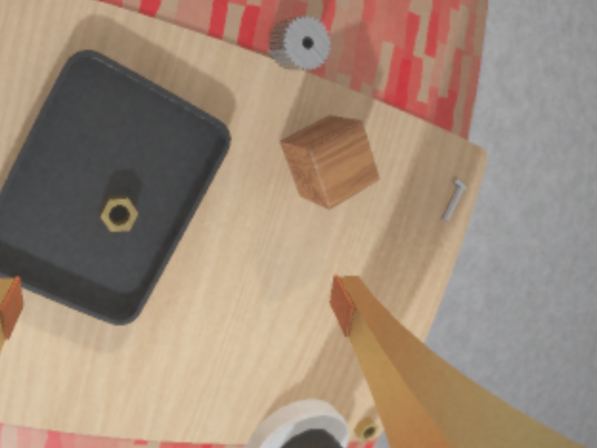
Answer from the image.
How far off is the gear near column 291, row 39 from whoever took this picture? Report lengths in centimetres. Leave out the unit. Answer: 29
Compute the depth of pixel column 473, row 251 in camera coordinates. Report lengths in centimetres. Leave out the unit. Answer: 186
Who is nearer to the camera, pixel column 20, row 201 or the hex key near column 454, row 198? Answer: pixel column 20, row 201
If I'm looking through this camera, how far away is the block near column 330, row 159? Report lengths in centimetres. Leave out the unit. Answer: 30
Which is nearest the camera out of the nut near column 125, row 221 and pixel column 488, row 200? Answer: nut near column 125, row 221
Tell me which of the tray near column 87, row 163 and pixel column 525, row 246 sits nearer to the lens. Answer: tray near column 87, row 163
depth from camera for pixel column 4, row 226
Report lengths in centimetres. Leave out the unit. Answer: 26
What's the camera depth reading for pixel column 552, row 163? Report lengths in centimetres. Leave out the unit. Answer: 199
